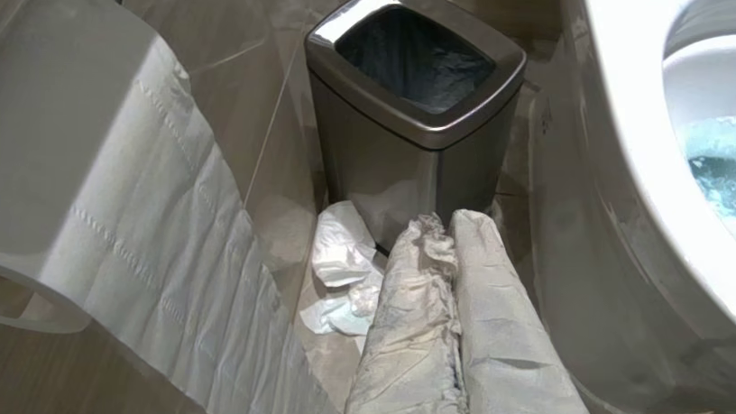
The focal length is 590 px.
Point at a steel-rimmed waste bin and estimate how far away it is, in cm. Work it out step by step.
Location: (417, 69)
Edges: (318, 127), (516, 93)
Size in pixels = √((516 − 318)² + (127 − 93)²) = 201 px
Physical size ≈ 24.8 cm
Depth = focal length × physical size / size in pixels = 590 × 24.8 / 201 = 72.8 cm
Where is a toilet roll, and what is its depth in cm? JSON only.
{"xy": [72, 193], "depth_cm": 16.5}
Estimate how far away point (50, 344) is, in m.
0.306
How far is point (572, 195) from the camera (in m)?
0.746
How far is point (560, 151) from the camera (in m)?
0.791
